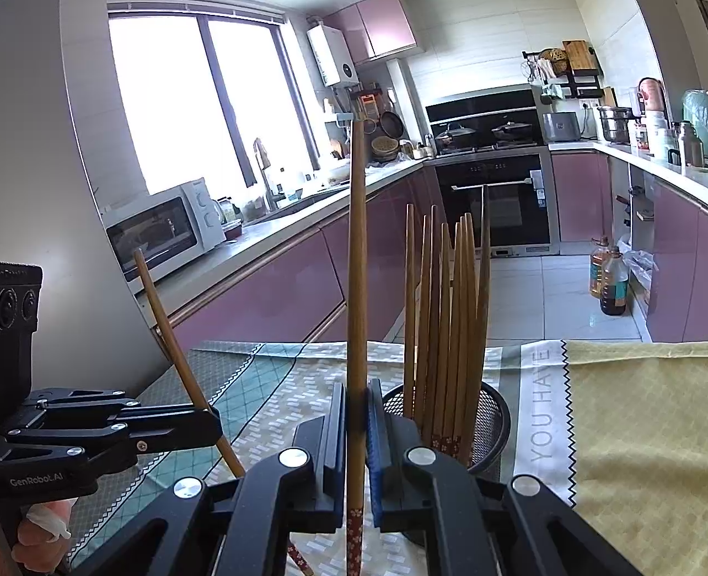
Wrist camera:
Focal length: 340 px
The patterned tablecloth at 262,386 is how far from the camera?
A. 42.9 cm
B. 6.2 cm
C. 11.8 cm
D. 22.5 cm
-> A
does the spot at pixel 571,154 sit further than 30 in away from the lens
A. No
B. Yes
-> B
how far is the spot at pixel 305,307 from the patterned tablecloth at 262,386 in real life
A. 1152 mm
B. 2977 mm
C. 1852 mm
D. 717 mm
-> D
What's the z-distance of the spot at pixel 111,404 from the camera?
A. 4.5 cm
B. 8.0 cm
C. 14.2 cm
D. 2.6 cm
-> C
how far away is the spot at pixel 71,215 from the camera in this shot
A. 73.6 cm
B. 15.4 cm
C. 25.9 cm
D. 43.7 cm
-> D
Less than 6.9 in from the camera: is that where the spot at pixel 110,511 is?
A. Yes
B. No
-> B
